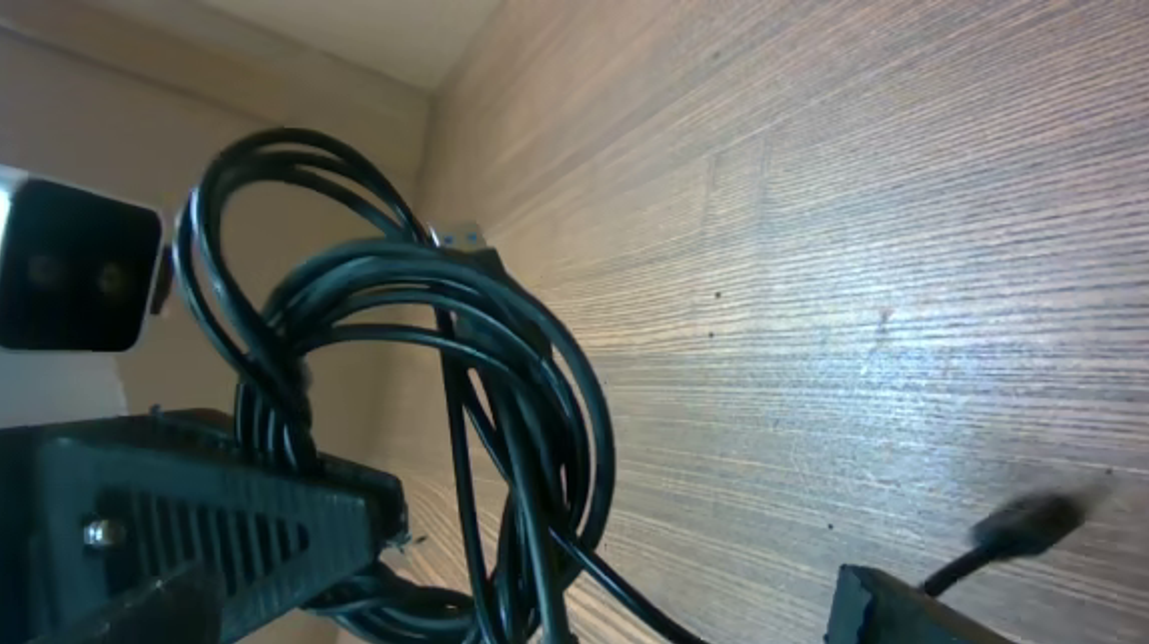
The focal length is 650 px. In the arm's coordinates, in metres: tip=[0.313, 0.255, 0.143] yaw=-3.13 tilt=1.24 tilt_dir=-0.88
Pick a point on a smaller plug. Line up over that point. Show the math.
Smaller plug: at (1027, 525)
Where the gripper would land: (1069, 614)
Offset right in the picture ≈ -0.004 m
Offset up in the picture ≈ 0.022 m
Picture right, in the arm's axes = (cos(yaw), sin(yaw)) = (cos(-3.13), sin(-3.13)) = (-1.000, -0.012)
Picture up, in the arm's axes = (-sin(yaw), cos(yaw)) = (0.012, -1.000)
Move = offset right · picture right + offset up · picture up = -0.004 · (-1.000, -0.012) + 0.022 · (0.012, -1.000) = (0.004, -0.022) m
Goal = tip + move = (0.313, 0.255) + (0.004, -0.022) = (0.317, 0.233) m
Length of the move = √(0.004² + (-0.022)²) = 0.022 m
Lined up to begin with (within 0.02 m)? 0.022 ≥ 0.02, so no
